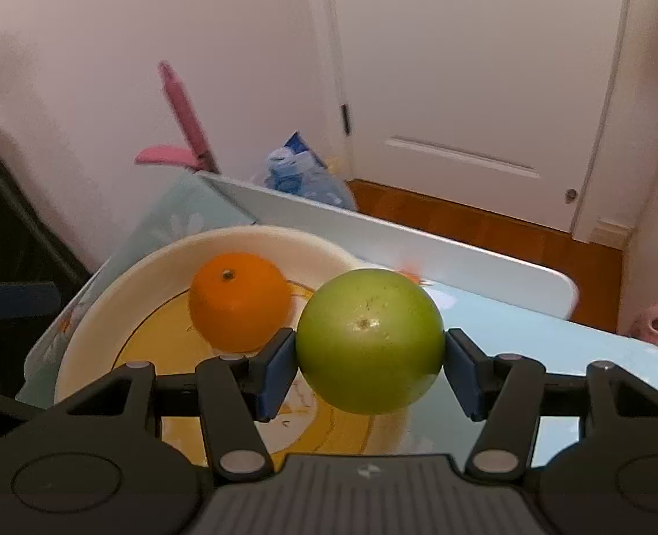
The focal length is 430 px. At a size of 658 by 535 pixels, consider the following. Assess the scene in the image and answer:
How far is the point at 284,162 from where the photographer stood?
2.709 ft

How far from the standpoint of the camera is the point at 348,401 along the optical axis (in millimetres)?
123

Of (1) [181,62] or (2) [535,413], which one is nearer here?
(2) [535,413]

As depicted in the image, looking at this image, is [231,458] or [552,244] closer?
[231,458]

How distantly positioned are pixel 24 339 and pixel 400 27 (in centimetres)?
105.2

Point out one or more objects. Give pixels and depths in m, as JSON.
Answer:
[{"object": "green apple", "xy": [370, 340], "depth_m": 0.117}]

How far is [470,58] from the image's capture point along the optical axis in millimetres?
944

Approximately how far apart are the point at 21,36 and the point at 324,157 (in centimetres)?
104.1

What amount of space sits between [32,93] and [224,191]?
1.636ft

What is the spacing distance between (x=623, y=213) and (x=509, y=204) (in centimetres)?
36.0

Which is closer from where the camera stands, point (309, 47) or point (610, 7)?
point (610, 7)

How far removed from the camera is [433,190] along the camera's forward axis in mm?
1348

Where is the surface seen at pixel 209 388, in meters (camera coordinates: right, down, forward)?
(-0.025, 0.026, 0.086)

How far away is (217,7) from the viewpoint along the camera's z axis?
0.782 meters

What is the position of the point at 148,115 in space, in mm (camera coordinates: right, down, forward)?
(-357, -286, 747)

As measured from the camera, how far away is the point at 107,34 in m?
0.594

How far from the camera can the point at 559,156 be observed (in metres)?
1.015

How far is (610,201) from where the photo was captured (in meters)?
1.024
